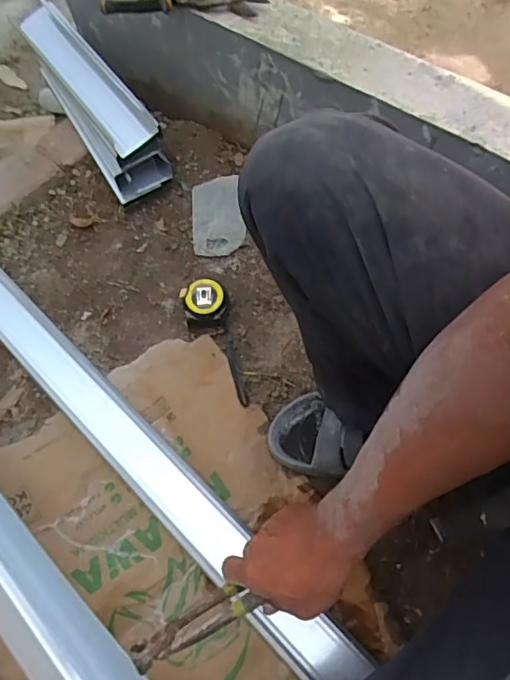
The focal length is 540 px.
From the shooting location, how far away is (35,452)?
29.19 inches

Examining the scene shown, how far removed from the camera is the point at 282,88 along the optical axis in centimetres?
74.7

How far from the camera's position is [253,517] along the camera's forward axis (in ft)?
2.31

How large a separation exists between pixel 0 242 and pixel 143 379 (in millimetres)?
385

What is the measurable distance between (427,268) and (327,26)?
48.3 cm

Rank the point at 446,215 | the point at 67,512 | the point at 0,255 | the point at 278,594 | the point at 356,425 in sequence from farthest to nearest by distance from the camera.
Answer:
the point at 0,255
the point at 67,512
the point at 356,425
the point at 278,594
the point at 446,215

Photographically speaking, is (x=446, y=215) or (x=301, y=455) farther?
(x=301, y=455)

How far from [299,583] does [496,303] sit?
0.946 ft

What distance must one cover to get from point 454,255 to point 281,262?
12.5 centimetres

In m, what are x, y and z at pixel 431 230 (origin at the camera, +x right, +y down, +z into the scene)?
(0.125, -0.077, 0.378)

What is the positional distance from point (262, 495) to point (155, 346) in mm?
263

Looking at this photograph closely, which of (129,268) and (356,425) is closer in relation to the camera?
(356,425)

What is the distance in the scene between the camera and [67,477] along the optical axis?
0.73 metres

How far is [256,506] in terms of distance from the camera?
70.9cm

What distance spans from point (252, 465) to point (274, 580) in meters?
0.26

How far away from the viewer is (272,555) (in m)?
0.48

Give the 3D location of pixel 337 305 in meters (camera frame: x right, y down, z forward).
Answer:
(0.064, -0.027, 0.416)

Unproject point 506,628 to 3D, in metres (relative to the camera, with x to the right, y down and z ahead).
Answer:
(0.190, 0.218, 0.420)

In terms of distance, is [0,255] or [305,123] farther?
[0,255]

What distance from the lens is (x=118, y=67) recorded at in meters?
1.01

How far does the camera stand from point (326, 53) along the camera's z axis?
0.69 meters

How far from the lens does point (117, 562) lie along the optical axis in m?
0.70

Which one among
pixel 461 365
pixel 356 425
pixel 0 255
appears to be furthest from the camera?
pixel 0 255
